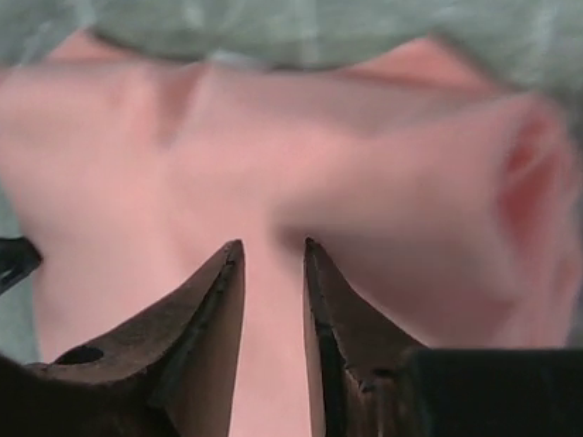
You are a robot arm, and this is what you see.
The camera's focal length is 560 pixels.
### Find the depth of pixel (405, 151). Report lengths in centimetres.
11.4 cm

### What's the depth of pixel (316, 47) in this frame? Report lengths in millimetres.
159 mm

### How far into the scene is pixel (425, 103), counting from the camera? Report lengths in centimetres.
12.1 cm

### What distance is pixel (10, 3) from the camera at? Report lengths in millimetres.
247 mm

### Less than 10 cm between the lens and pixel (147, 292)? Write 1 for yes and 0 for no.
0

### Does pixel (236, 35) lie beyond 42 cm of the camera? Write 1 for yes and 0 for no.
0

